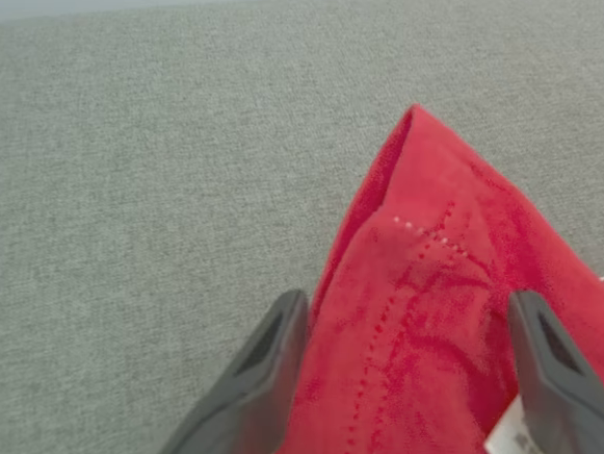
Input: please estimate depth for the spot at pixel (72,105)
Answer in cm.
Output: about 21.2 cm
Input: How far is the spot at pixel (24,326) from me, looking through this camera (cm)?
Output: about 15.3 cm
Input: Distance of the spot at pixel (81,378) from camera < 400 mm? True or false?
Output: true
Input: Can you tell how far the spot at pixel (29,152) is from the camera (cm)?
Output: about 19.5 cm
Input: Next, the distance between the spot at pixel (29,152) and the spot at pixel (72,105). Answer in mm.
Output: about 27 mm
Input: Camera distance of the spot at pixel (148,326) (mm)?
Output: about 151 mm
